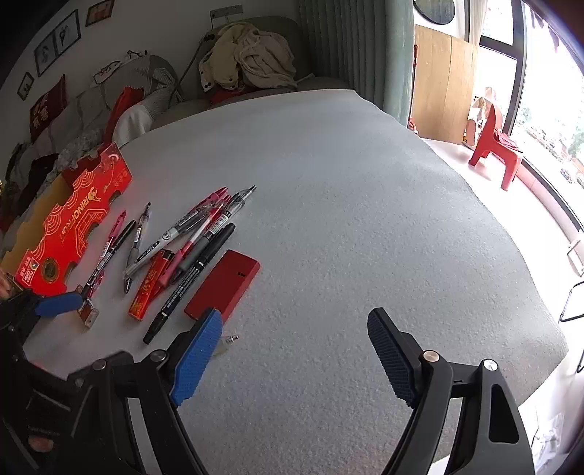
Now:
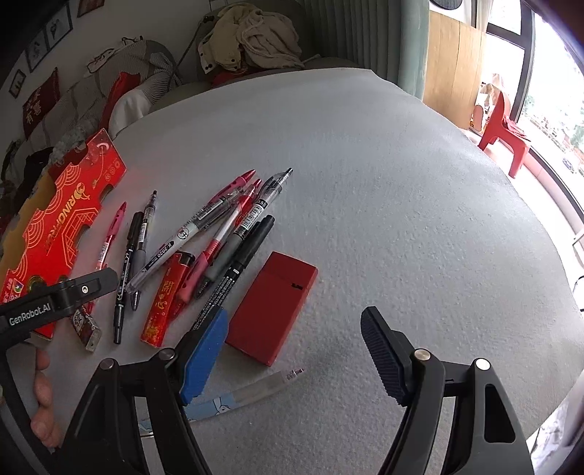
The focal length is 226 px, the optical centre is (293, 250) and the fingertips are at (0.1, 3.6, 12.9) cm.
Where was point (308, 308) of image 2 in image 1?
[250, 292]
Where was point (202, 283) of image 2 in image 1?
[176, 272]
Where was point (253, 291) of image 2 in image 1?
[210, 277]
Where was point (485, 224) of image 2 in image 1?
[429, 228]
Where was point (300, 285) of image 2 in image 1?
[243, 273]
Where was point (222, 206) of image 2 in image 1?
[197, 215]
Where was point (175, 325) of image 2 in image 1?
[155, 303]
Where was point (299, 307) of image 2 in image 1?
[241, 290]
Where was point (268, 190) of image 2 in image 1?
[233, 203]
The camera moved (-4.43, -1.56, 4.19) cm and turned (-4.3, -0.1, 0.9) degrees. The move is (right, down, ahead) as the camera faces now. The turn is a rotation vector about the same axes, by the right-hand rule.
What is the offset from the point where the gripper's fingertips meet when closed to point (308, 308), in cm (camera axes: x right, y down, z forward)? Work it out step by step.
In image 1: (250, 292)
Lens distortion: small
Corrected for the turn = (250, 292) rotated by (4.3, 0.1, -0.9) degrees = (251, 275)
Parallax in x = 251 - 308 = -57 px
Pixels from centre = 251 - 293 = -42 px
Depth = (focal length · move right - pixels from centre · move ahead) / parallax = (226 · (-4.43) - (-42) · 4.19) / (-57) = (-1001.18 - (-175.98)) / (-57) = -825.2 / (-57) = 14.5 cm
Right of the camera = (x - centre x) · depth / focal length = (308 - 293) · 14.5 / 226 = 1.0 cm
Down from the camera = (y - centre y) · depth / focal length = (308 - 250) · 14.5 / 226 = 3.7 cm
Offset = (right, down, depth) - fingertips = (1.0, 3.7, 14.5) - (0.1, 3.6, 12.9) = (0.9, 0.1, 1.6) cm
Between the fingers? maybe
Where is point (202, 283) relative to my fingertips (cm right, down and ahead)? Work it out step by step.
In image 1: (176, 272)
Lens distortion: significant, but it mostly cancels in the depth
Corrected for the turn = (176, 272) rotated by (4.3, 0.1, -0.9) degrees = (177, 257)
Parallax in y = 257 - 283 = -26 px
Pixels from centre = 257 - 250 = 7 px
Depth = (focal length · move down - pixels from centre · move ahead) / parallax = (226 · (-1.56) - 7 · 4.19) / (-26) = (-352.56 - 29.33) / (-26) = -381.89 / (-26) = 14.7 cm
Right of the camera ≈ -6.4 cm
Down from the camera ≈ 2.3 cm
Offset = (right, down, depth) - fingertips = (-6.4, 2.3, 14.7) - (0.1, 3.6, 12.9) = (-6.5, -1.3, 1.8) cm
Between the fingers? no
